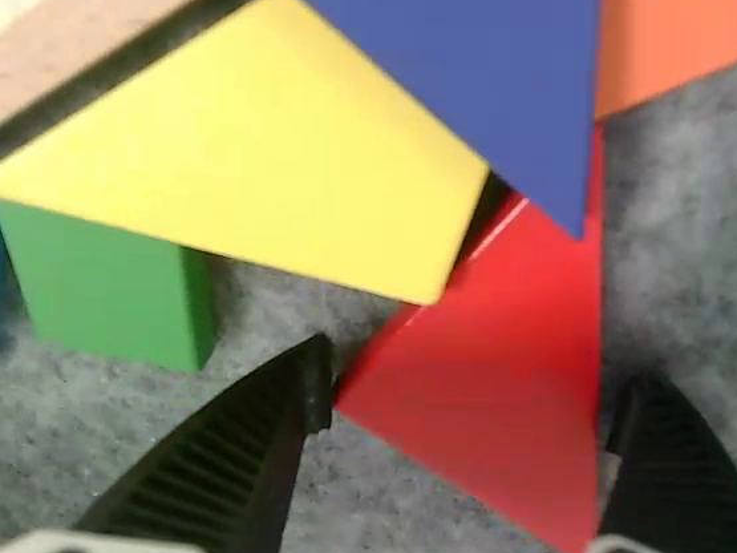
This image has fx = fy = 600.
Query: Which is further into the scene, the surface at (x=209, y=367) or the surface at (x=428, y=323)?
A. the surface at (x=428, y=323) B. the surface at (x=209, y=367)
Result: B
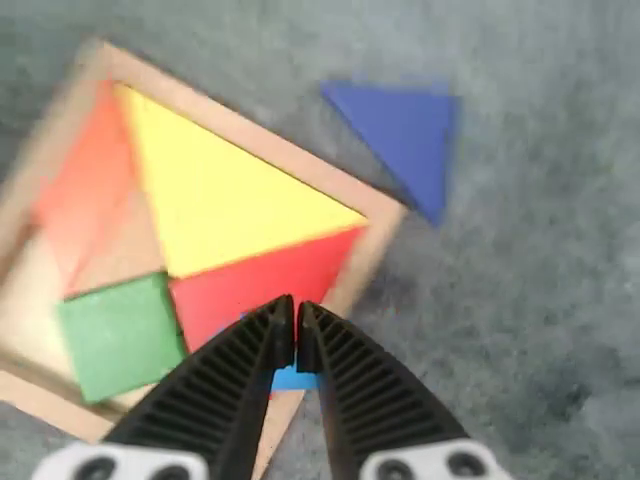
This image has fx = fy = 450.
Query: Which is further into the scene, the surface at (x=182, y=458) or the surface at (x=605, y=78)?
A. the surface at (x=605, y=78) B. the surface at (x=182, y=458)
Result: A
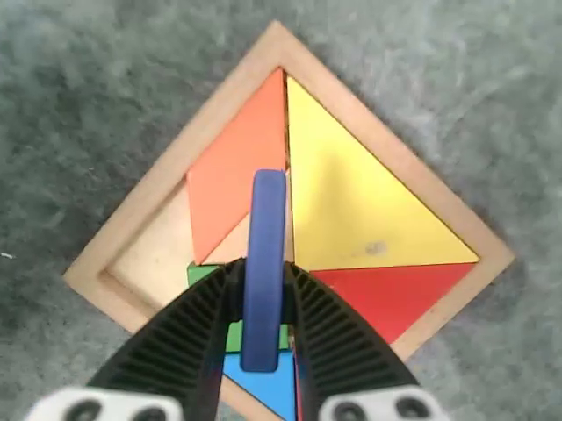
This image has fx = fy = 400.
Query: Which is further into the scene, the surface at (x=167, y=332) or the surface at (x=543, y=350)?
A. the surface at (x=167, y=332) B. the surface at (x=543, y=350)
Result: B
